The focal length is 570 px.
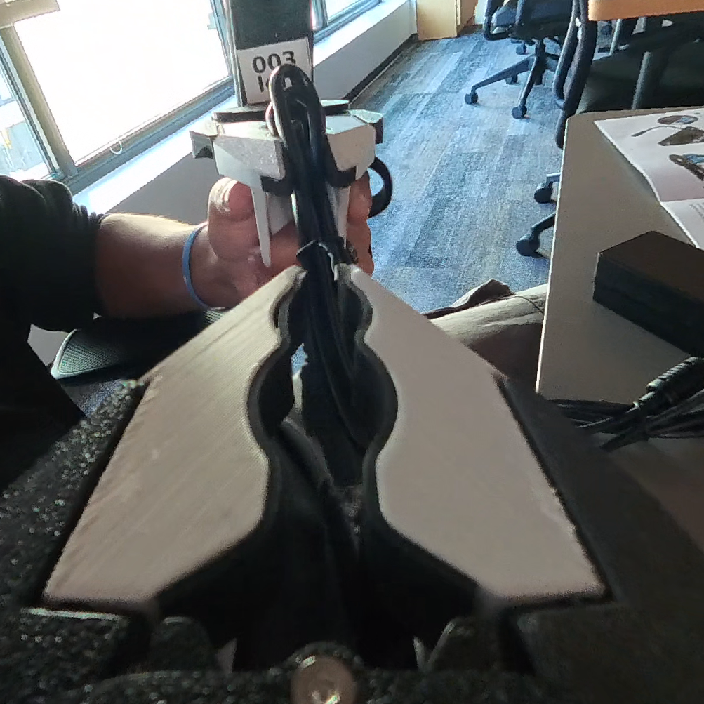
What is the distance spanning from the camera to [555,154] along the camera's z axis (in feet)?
7.704

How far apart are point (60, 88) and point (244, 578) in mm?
2173

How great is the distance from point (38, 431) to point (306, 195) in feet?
0.874

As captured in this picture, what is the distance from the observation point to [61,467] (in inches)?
3.09

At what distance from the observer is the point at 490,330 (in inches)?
21.18

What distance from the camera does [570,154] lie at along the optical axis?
0.548m

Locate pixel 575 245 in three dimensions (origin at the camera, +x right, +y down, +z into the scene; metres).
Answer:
(0.162, -0.078, 0.416)

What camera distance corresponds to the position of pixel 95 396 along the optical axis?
1.265 meters

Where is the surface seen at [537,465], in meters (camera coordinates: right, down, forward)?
(0.026, 0.016, 0.081)

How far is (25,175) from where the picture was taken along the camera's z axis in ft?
5.637

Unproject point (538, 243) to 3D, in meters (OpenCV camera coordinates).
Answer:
(0.564, -0.331, 1.730)

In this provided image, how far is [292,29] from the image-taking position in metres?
0.293

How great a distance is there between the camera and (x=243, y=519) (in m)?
0.072

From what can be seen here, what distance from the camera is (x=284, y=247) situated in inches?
11.25
